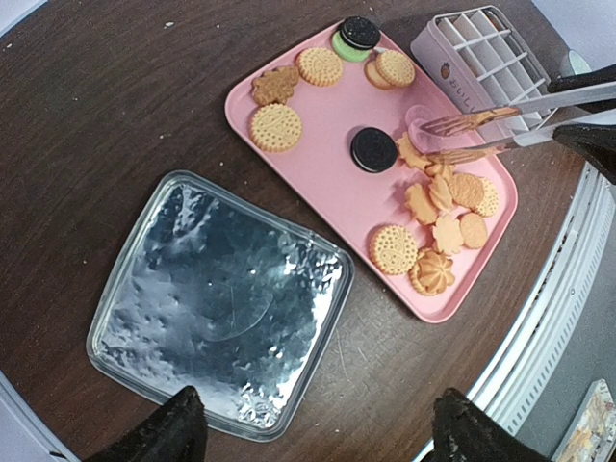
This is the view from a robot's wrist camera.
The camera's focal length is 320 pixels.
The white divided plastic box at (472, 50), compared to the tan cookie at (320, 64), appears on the right side in the image.
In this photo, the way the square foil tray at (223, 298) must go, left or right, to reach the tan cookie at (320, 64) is right.
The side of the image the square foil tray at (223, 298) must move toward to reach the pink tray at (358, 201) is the right.
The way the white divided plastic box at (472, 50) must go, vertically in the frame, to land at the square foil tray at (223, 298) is down.
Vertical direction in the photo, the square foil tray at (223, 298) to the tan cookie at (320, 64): up.
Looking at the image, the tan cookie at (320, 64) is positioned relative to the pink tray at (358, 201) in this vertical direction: up.
